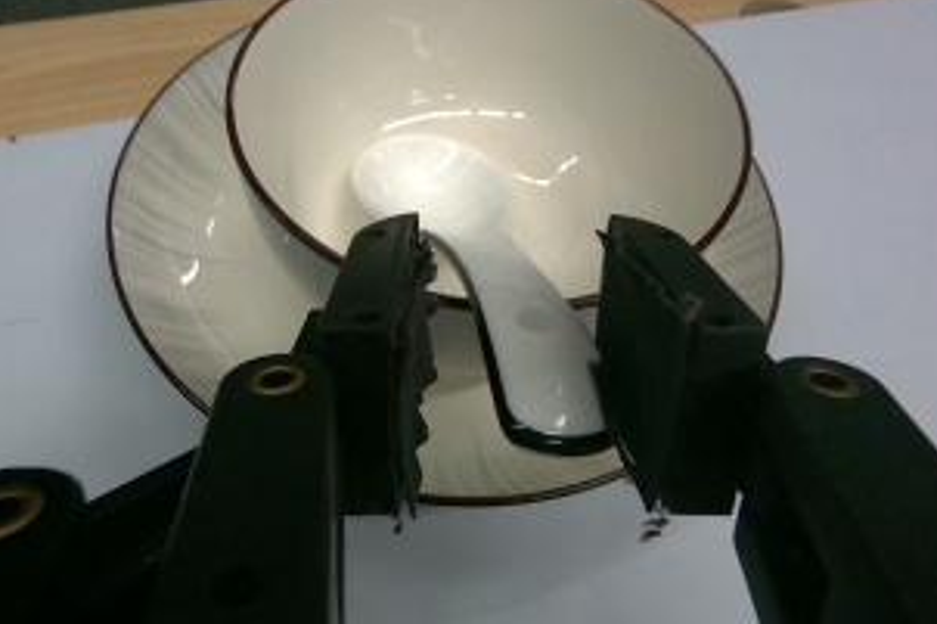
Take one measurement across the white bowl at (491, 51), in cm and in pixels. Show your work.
True size ~ 11.1 cm
Edge pixels: (231, 74), (748, 161)
Size in the image = sqrt((748 - 231)**2 + (161 - 74)**2) = 524 px
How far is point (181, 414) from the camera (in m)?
0.17
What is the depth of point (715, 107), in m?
0.15
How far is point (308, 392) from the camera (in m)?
0.07
